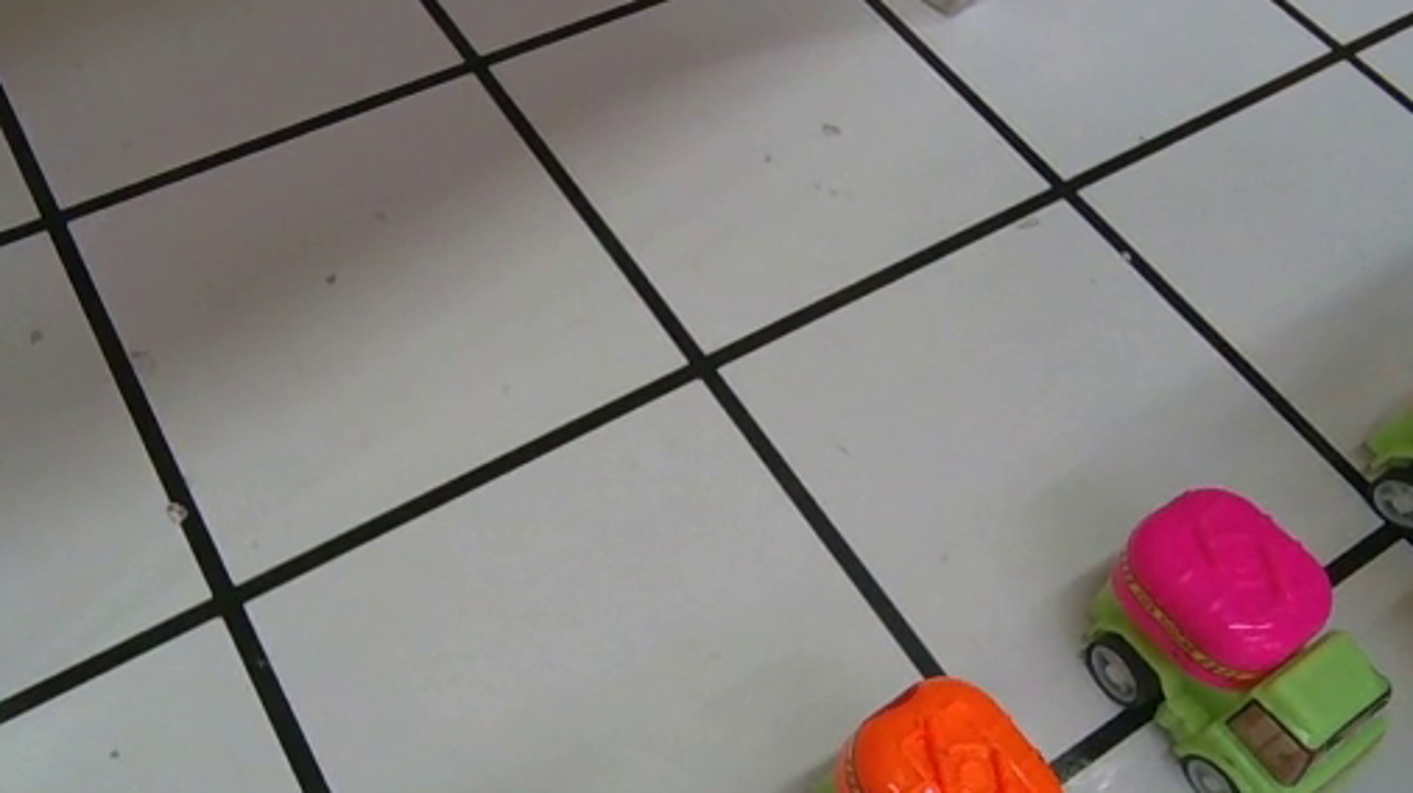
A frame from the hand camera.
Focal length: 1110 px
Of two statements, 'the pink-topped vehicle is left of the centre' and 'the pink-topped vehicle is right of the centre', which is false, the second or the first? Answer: the first
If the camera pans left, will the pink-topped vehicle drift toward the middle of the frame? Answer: no
